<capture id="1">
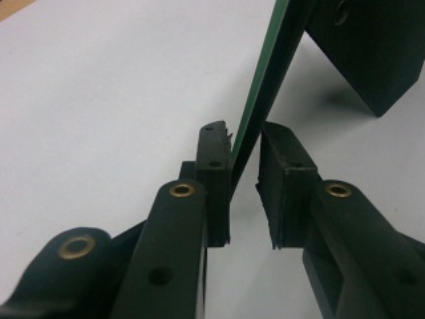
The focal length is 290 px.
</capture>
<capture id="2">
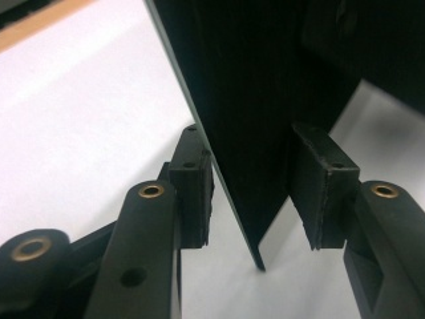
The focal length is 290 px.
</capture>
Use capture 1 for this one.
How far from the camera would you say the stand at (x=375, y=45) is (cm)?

14.7 cm.

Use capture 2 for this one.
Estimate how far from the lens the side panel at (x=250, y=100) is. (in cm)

8.7 cm.

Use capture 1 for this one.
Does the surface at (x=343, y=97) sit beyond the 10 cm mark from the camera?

Yes.

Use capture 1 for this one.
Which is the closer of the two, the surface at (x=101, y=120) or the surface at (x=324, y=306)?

The surface at (x=324, y=306).

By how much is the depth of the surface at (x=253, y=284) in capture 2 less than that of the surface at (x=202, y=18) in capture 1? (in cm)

13.0 cm.

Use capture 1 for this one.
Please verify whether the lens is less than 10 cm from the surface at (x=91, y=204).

No.

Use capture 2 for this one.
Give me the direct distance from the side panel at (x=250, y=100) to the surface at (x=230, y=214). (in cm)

8.3 cm.

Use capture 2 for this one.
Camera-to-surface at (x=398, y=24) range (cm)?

10.5 cm.

